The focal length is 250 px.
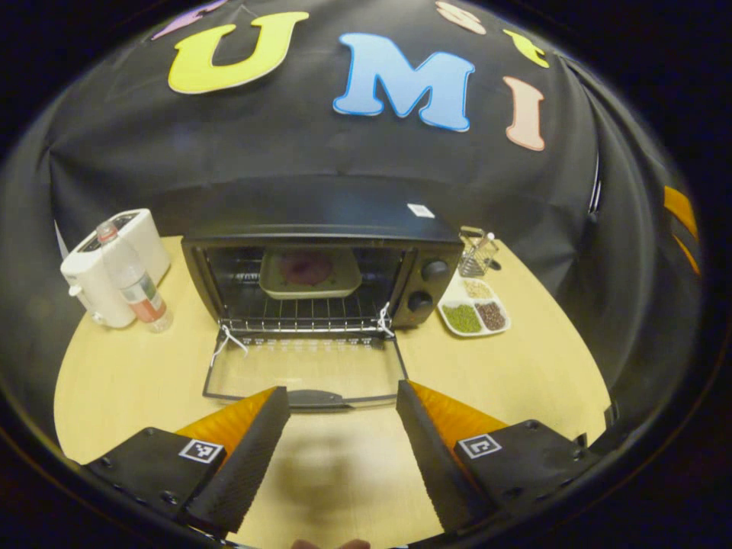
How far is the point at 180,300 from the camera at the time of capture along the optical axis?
1.233 feet

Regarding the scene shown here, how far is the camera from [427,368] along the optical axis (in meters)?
0.35

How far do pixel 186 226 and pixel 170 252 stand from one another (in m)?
0.09

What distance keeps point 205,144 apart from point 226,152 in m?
0.06

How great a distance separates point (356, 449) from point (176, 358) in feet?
1.03

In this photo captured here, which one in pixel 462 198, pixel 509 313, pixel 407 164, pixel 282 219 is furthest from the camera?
pixel 462 198

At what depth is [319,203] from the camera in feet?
1.04

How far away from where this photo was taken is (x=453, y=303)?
1.481ft

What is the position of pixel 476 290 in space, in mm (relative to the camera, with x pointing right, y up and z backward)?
(242, -39, -490)

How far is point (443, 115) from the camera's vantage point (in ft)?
1.54

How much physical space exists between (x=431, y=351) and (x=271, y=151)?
22.33 inches

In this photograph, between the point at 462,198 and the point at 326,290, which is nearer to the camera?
the point at 326,290

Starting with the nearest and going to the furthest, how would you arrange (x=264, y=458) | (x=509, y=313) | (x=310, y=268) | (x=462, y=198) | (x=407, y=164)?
(x=264, y=458)
(x=310, y=268)
(x=509, y=313)
(x=407, y=164)
(x=462, y=198)

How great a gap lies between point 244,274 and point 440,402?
381 millimetres

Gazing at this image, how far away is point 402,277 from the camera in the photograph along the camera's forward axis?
31.6 centimetres

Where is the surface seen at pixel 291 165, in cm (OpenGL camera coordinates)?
(-16.4, 28.9, -49.5)

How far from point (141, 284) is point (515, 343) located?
66.8 cm

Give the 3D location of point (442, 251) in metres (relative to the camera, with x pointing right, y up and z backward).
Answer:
(0.094, 0.032, -0.285)

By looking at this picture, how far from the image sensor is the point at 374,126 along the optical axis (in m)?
0.47

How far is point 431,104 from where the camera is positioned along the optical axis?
1.458ft

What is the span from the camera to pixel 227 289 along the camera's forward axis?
334 millimetres

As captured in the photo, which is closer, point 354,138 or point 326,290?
point 326,290
